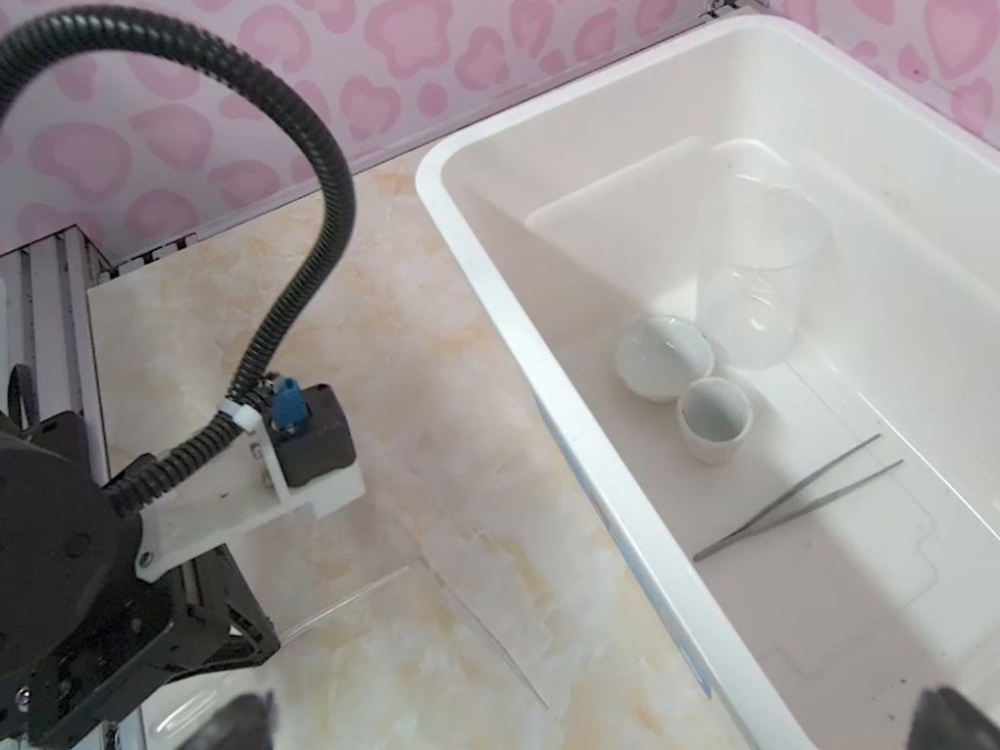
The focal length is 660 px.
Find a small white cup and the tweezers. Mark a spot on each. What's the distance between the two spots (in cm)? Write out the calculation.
Small white cup: pixel (716, 409), depth ≈ 40.8 cm
Tweezers: pixel (748, 527), depth ≈ 38.4 cm
Offset in the image plane ≈ 6.4 cm
Depth offset = 40.8 − 38.4 = 2.4 cm
Distance = √(offset in the image plane² + depth offset²) = √(6.4² + 2.4²) = 6.8 cm
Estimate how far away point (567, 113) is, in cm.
35.8
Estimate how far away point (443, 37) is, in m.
0.673
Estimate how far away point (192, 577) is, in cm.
27.0
